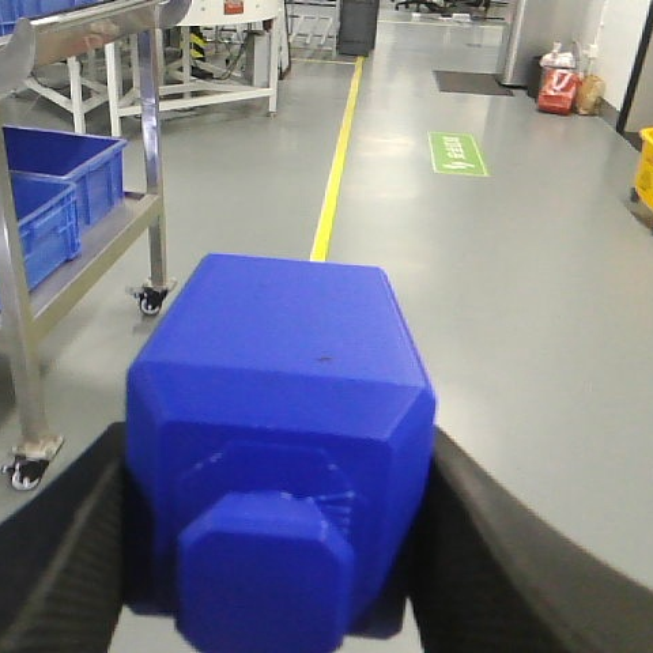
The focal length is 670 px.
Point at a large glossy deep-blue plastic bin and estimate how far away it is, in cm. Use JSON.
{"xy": [282, 397], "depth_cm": 10.8}
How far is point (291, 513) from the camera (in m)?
0.095
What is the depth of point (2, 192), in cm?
112.6
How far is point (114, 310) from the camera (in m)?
2.081
